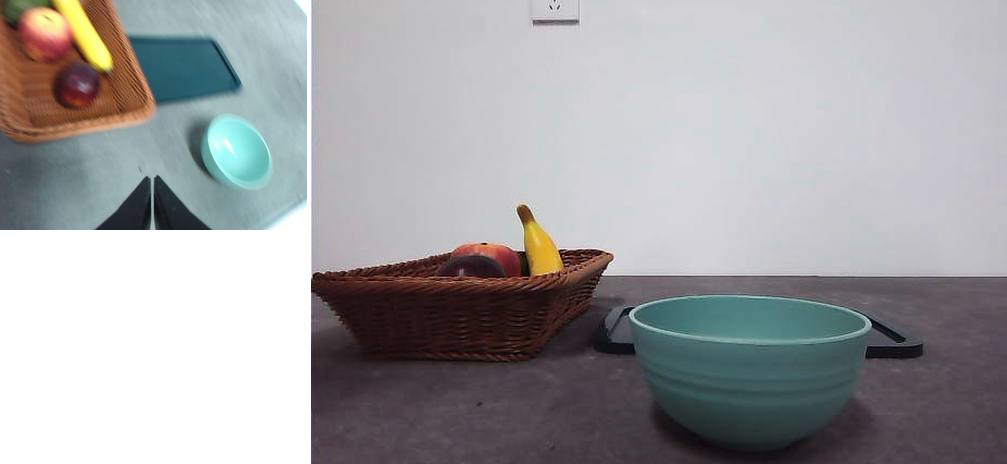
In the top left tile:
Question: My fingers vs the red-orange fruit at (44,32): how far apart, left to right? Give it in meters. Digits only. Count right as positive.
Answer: -0.145

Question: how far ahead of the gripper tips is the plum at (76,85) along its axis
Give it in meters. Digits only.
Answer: 0.202

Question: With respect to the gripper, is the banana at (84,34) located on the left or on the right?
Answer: left

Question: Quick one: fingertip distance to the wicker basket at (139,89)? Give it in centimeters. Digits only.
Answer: 25.0

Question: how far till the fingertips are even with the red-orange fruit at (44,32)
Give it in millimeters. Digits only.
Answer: 237

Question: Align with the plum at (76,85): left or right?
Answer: left

